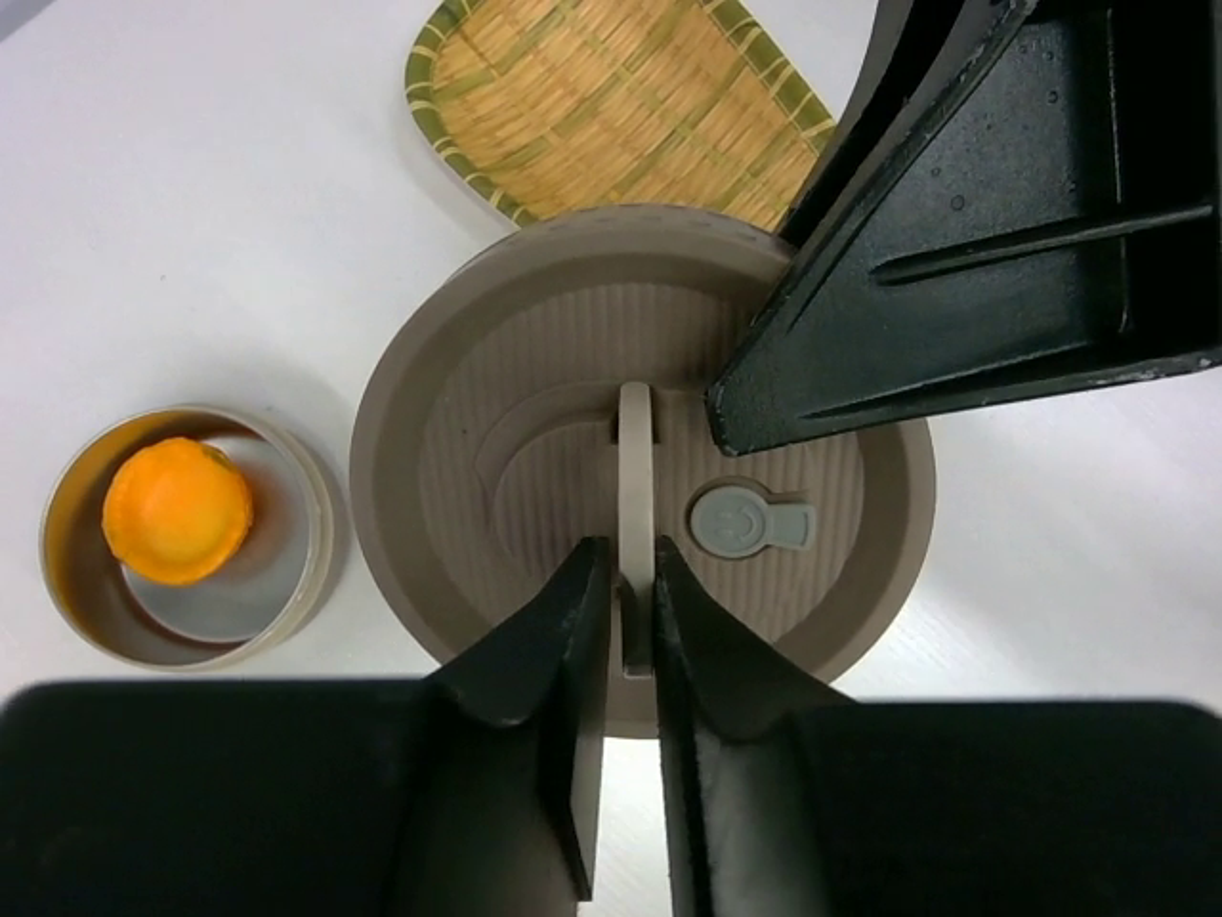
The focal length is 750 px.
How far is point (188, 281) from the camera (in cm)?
36.9
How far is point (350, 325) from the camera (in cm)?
37.4
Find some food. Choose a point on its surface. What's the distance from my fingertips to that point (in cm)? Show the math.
Where the fingertips would meet: at (625, 556), depth ≈ 14.9 cm
Food: at (180, 507), depth ≈ 33.0 cm
Ahead = object depth - fingertip depth = 33.0 - 14.9 = 18.1 cm
Right of the fingertips ≈ -19.7 cm
Down from the fingertips ≈ 0.2 cm
Total distance = sqrt(ahead^2 + right^2 + down^2) = sqrt(18.1^2 + (-19.7)^2 + 0.2^2) = 26.8 cm
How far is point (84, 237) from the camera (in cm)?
36.7
